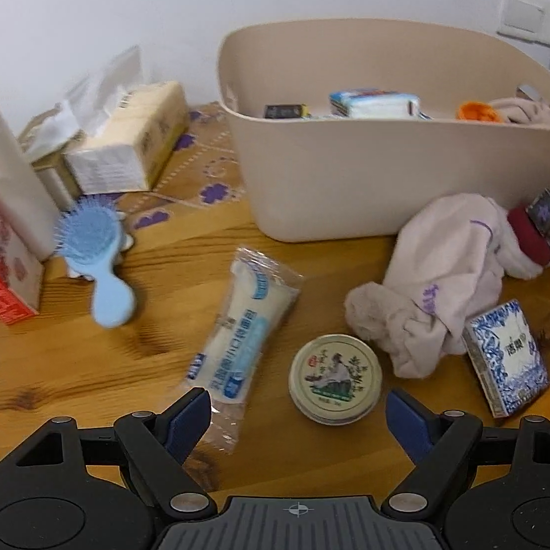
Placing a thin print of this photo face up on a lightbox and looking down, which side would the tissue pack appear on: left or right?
left
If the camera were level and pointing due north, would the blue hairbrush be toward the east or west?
west
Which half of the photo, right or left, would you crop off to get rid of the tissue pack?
left
